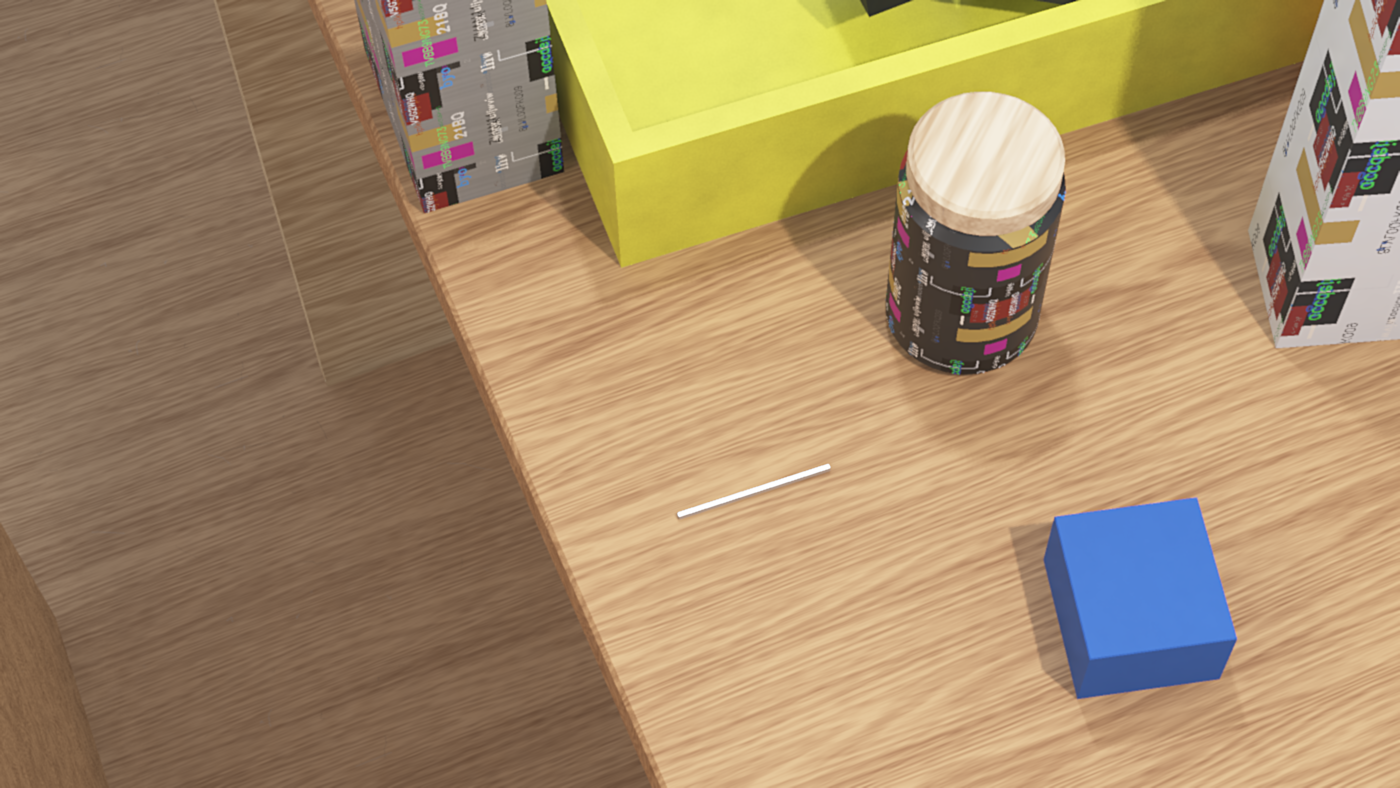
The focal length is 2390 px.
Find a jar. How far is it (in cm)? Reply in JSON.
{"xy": [974, 232], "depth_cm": 88.8}
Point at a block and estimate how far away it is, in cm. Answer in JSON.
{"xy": [1138, 598], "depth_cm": 88.5}
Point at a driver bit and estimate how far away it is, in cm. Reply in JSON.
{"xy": [753, 491], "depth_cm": 94.9}
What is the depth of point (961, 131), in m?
0.897
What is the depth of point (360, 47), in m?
1.068
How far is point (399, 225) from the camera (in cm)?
192.8
